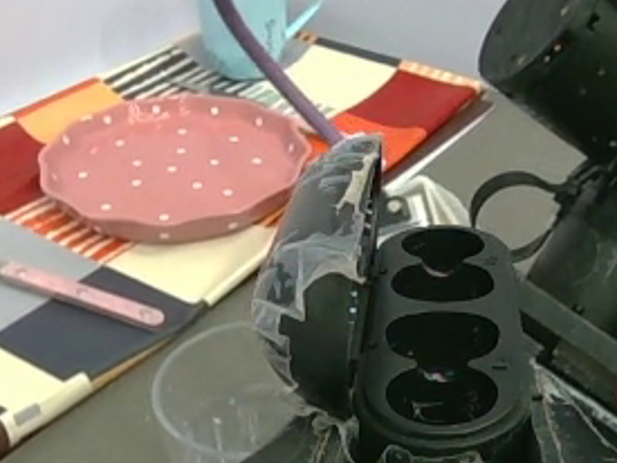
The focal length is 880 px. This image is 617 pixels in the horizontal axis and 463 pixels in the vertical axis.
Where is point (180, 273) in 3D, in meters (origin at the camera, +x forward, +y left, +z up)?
(0.590, 0.082, -0.028)

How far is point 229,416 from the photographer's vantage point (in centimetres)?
42.3

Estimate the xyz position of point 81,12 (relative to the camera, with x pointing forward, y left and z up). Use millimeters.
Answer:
(849, 204, 199)

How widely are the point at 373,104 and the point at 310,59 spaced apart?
11.1cm

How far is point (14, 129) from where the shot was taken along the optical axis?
748 millimetres

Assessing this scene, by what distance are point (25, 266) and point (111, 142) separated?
15.8 centimetres

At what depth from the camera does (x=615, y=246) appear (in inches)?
12.61

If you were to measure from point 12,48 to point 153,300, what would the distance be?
0.347 meters

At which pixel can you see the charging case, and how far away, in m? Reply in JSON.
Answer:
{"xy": [427, 347], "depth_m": 0.127}

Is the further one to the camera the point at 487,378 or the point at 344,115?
the point at 344,115

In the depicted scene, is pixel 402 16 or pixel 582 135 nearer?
pixel 582 135

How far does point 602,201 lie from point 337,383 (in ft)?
0.800

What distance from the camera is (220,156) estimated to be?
0.703m

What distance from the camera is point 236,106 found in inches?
29.61

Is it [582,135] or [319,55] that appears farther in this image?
[319,55]

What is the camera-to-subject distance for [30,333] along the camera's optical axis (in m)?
0.545

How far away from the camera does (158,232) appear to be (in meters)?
0.613

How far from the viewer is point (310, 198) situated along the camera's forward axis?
125 millimetres
